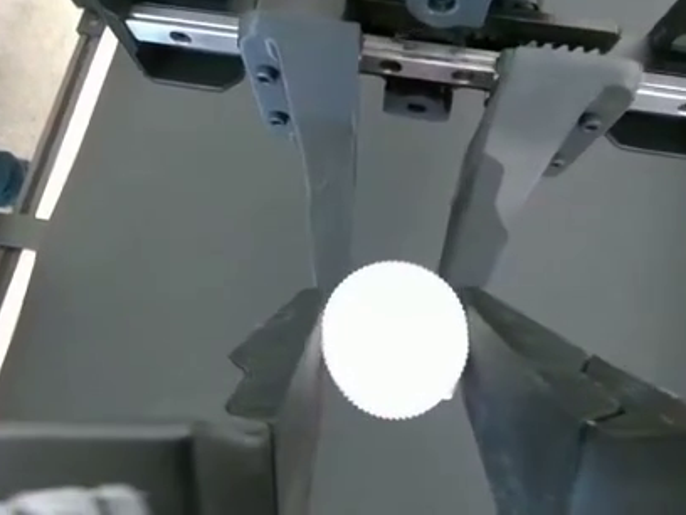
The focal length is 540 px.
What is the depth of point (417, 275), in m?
0.098
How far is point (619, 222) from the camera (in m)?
0.392
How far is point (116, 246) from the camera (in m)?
0.406
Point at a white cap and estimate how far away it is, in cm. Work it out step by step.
Pixel: (397, 337)
Opposite edges: (395, 261), (395, 419)
Span in pixels = 419 - 261 = 158 px
Real span ≈ 2.7 cm
Distance = focal length * real span / span in pixels = 540 * 2.7 / 158 = 9.2 cm
